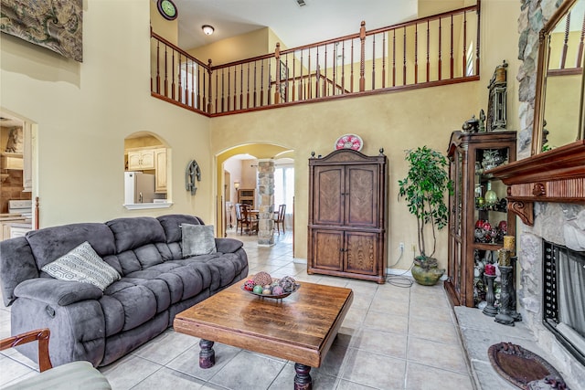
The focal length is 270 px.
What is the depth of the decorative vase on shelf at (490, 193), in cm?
275.6
